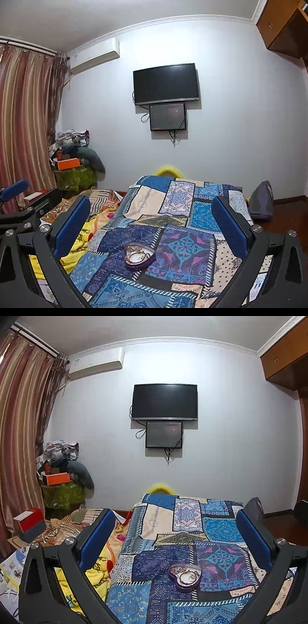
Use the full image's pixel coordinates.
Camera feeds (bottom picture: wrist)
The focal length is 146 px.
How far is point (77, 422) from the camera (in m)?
1.530
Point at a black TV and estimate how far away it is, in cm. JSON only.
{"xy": [164, 401], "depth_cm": 147.6}
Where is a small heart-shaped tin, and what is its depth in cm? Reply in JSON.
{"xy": [185, 575], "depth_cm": 33.6}
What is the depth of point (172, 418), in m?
1.502
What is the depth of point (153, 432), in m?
1.509
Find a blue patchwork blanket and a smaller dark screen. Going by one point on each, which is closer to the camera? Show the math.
Blue patchwork blanket: at (189, 541), depth ≈ 53.1 cm
Smaller dark screen: at (164, 435), depth ≈ 151.7 cm
Depths: 53.1 < 151.7
Closer to the camera: blue patchwork blanket
